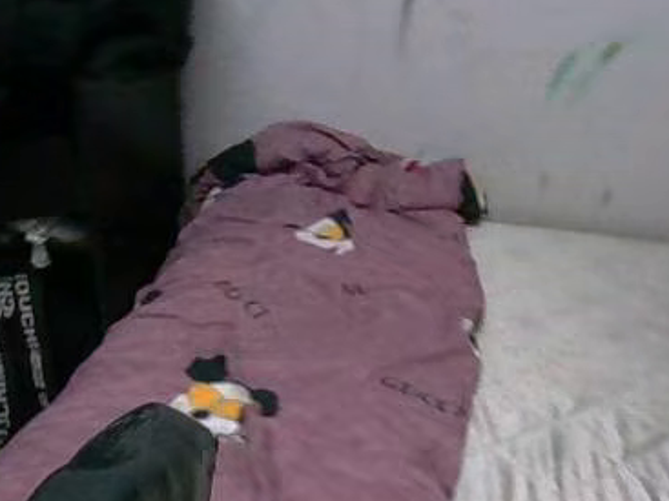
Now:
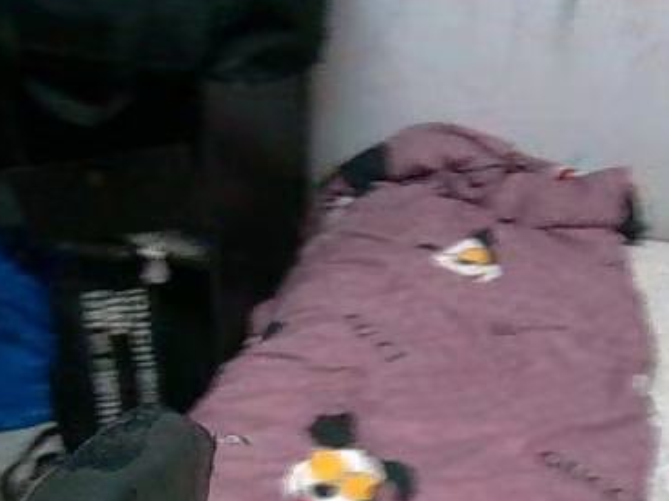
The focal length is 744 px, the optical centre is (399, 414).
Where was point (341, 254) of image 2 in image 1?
[213, 234]
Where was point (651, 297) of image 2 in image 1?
[484, 264]
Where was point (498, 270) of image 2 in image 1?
[351, 244]
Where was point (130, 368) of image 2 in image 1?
[16, 350]
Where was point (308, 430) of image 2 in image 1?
[187, 371]
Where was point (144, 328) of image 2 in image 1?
[27, 312]
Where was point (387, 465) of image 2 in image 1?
[254, 392]
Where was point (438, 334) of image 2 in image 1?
[298, 294]
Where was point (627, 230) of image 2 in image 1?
[465, 211]
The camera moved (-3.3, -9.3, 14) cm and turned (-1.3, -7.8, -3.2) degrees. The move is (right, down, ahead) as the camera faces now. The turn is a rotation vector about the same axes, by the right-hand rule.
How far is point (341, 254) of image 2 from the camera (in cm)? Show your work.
In image 1: (213, 234)
Lens distortion: small
Corrected for the turn = (213, 234) rotated by (1.3, 7.8, 3.2) degrees = (327, 213)
Parallax in y = 213 − 254 = -41 px
Pixels from centre = 213 − 414 = -201 px
Depth = (focal length × move down − pixels from centre × move ahead) / parallax = (744 × (-9.3) − (-201) × 14) / (-41) = (-6919.2 − (-2814)) / (-41) = -4105.2 / (-41) = 100.1 cm
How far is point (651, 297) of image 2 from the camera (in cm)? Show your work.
In image 1: (484, 264)
Lens distortion: small
Corrected for the turn = (484, 264) rotated by (1.3, 7.8, 3.2) degrees = (599, 250)
Parallax in x = 599 − 651 = -52 px
Pixels from centre = 599 − 399 = 200 px
Depth = (focal length × move right − pixels from centre × move ahead) / parallax = (744 × (-3.3) − 200 × 14) / (-52) = (-2455.2 − 2800) / (-52) = -5255.2 / (-52) = 101.1 cm
